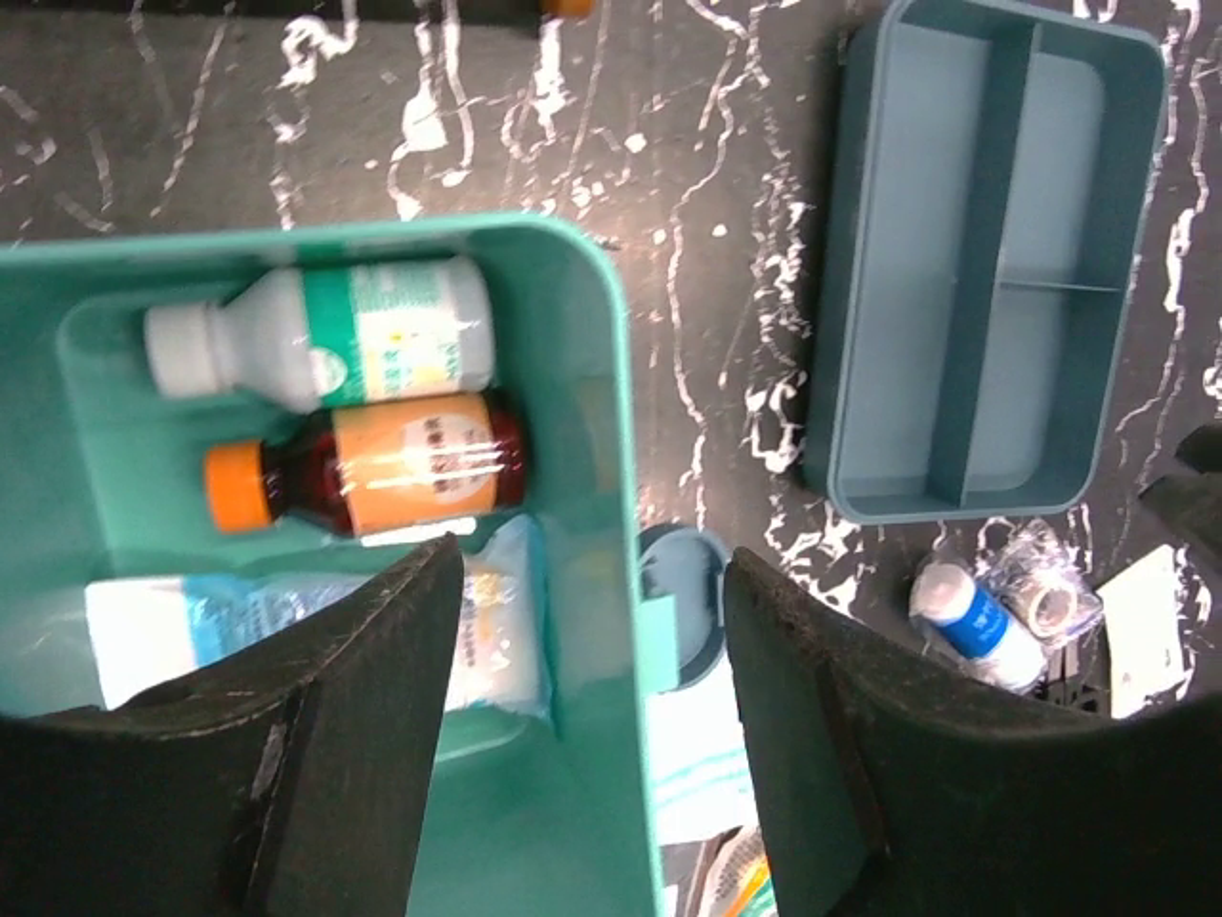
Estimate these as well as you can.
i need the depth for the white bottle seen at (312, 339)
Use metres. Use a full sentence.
From the lens, the white bottle seen at (312, 339) is about 0.219 metres away.

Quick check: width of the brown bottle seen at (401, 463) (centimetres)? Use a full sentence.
The brown bottle seen at (401, 463) has a width of 4.0 centimetres.

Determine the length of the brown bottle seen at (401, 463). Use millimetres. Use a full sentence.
Physically, the brown bottle seen at (401, 463) is about 99 millimetres in length.

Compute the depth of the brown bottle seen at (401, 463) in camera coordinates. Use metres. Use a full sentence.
The depth of the brown bottle seen at (401, 463) is 0.236 metres.

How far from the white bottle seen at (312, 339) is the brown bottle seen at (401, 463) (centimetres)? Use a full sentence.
The direct distance between the brown bottle seen at (401, 463) and the white bottle seen at (312, 339) works out to 4.6 centimetres.

